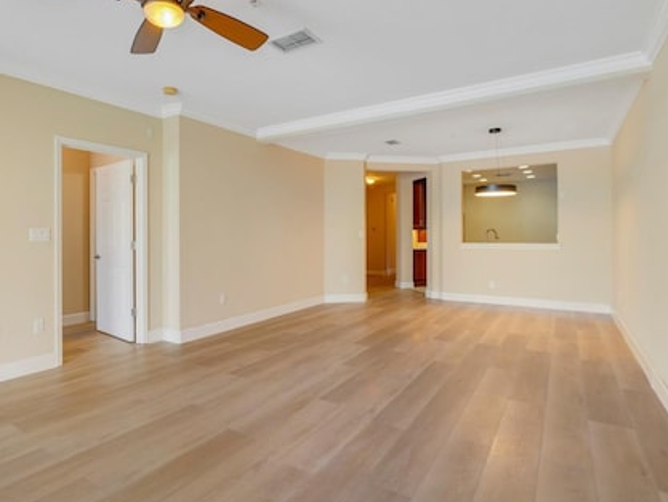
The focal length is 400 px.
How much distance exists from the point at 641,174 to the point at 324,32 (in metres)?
3.10

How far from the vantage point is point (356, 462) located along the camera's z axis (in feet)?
7.12

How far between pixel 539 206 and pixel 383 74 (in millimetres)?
8005

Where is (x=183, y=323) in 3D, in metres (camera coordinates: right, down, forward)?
(-1.75, 0.83, 4.41)

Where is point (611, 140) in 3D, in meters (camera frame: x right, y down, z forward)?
(3.88, -1.58, 6.31)

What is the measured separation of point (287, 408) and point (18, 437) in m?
1.68

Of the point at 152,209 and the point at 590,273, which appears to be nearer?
the point at 152,209

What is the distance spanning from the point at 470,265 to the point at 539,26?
500 centimetres

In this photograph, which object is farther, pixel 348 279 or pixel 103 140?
pixel 348 279

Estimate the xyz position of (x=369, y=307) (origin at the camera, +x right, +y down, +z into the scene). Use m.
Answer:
(0.52, 0.93, 6.79)

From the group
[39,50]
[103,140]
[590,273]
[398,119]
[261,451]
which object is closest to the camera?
[261,451]

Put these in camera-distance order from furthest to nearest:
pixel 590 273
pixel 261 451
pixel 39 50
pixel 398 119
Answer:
pixel 590 273 → pixel 398 119 → pixel 39 50 → pixel 261 451

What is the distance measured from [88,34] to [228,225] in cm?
268

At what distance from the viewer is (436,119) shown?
4.98 meters

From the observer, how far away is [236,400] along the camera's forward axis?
2875 millimetres

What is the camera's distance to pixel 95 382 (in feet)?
10.2

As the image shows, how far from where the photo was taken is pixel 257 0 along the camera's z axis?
245 cm

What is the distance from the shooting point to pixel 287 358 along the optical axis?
3.90m

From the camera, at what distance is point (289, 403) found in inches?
112

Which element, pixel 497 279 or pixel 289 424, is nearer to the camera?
pixel 289 424

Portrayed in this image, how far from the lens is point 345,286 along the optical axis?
726 centimetres

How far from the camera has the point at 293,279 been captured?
634 centimetres

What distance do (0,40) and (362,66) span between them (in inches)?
112
